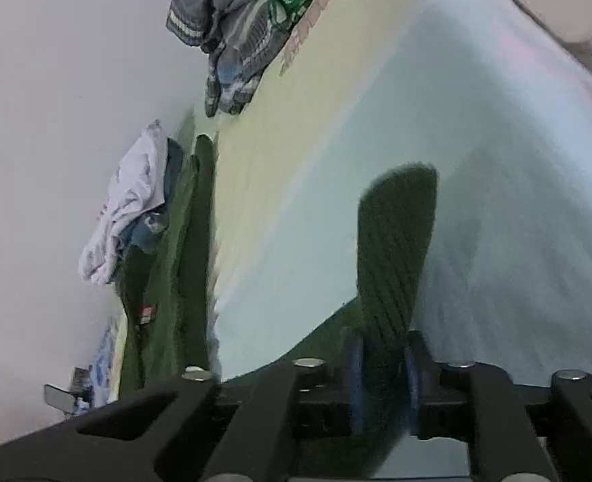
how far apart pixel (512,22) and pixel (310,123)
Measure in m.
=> Approx. 0.149 m.
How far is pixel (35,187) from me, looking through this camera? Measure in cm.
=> Approx. 93.7 cm.
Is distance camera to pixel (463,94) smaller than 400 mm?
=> Yes.
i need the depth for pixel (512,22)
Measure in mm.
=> Approx. 218 mm.
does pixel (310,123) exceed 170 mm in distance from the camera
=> Yes.
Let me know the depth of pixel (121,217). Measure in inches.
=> Approx. 28.0 in.
